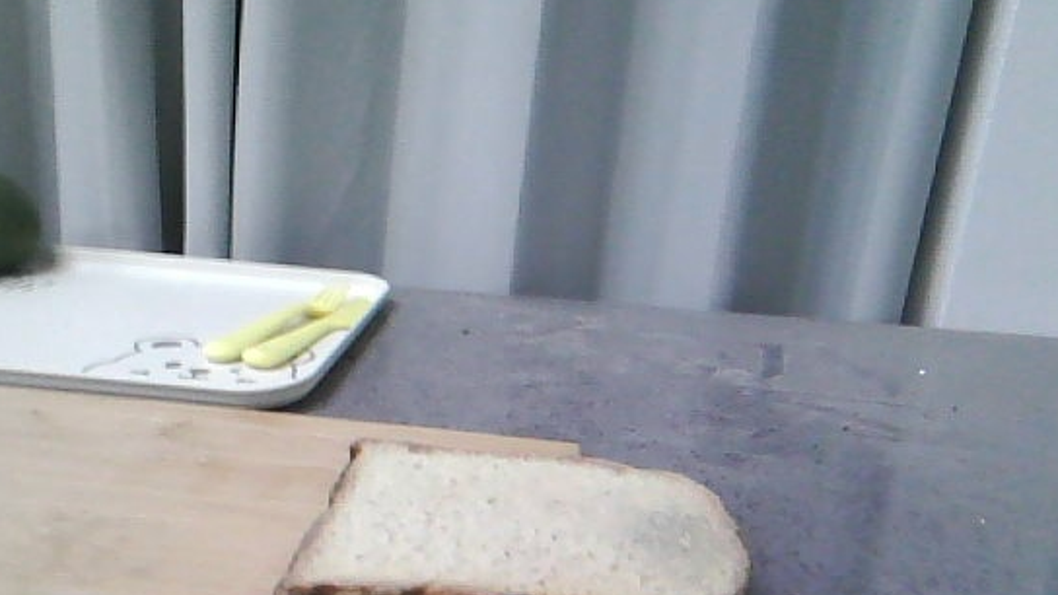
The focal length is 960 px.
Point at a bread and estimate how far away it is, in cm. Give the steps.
Position in the image: (518, 545)
Opposite edges: (304, 539), (748, 571)
Span in pixels = sqrt((748 - 304)**2 + (571 - 539)**2) = 445 px
Physical span ~ 13.7 cm
Depth = focal length * physical span / span in pixels = 960 * 13.7 / 445 = 29.6 cm
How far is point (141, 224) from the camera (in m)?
0.770
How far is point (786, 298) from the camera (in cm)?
75.0
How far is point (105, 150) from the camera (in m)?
0.741
